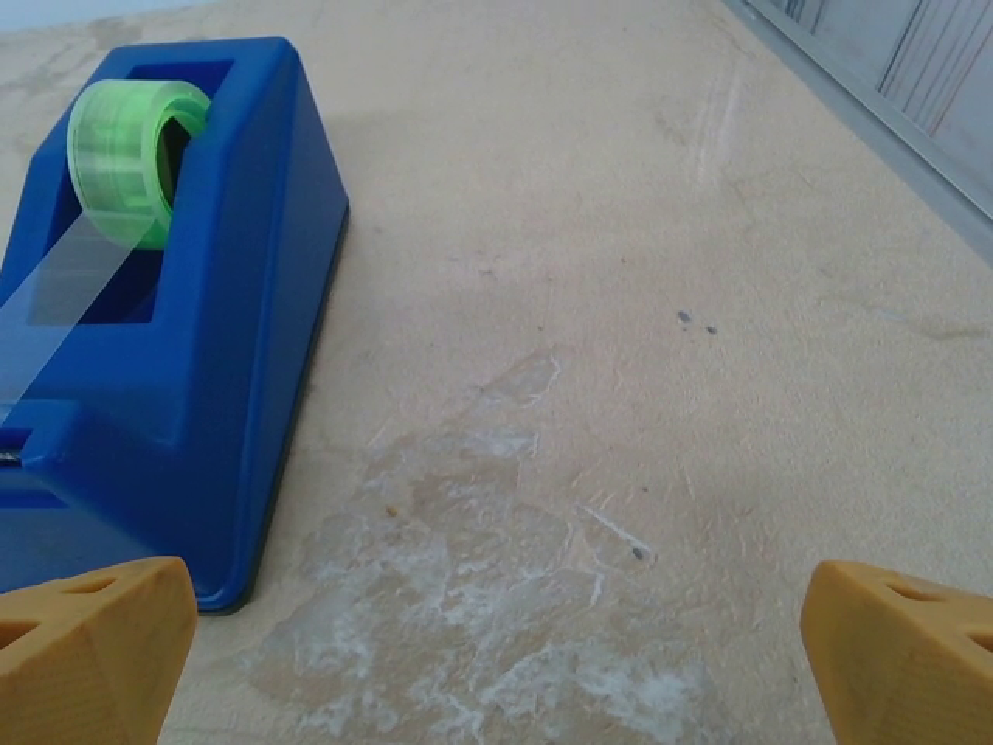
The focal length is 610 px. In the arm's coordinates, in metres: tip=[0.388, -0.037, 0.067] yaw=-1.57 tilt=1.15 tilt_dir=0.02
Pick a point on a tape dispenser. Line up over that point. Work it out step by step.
Tape dispenser: pixel (154, 311)
Spot straight below the gripper: (509, 672)
Gap right in the picture ≈ -0.077 m
Gap up in the picture ≈ 0.062 m
Picture right, in the arm's axes = (cos(yaw), sin(yaw)) = (cos(-1.57), sin(-1.57)) = (0.001, -1.000)
Picture up, in the arm's axes = (-sin(yaw), cos(yaw)) = (1.000, 0.001)
Move = gap right × picture right + gap up × picture up = -0.077 × (0.001, -1.000) + 0.062 × (1.000, 0.001) = (0.062, 0.077) m
Goal = tip + move = (0.388, -0.037) + (0.062, 0.077) = (0.450, 0.040) m
Distance to move = √(0.062² + 0.077²) = 0.099 m
Lined up before the move (within 0.02 m)? 0.099 ≥ 0.02, so no
